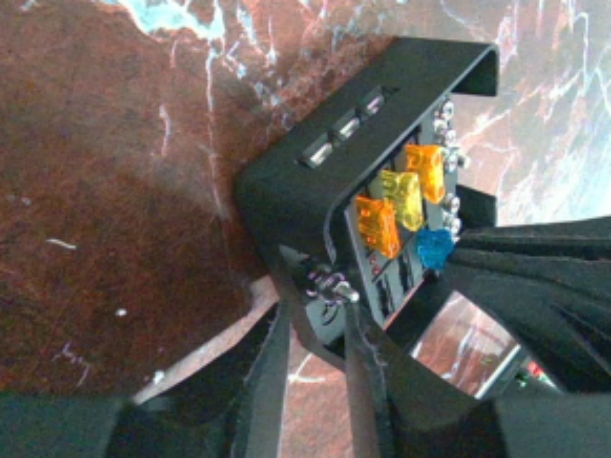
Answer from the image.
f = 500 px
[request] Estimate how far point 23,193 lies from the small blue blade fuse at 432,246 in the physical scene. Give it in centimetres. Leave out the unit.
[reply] 12.0
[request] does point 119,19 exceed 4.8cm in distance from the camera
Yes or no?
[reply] yes
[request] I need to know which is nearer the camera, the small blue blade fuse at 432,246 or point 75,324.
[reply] point 75,324
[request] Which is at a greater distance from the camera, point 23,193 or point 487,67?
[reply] point 487,67
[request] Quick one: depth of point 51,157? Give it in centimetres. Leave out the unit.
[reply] 9.4
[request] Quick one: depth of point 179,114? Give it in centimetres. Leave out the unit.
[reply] 11.2
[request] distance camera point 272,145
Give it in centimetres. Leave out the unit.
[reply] 13.6
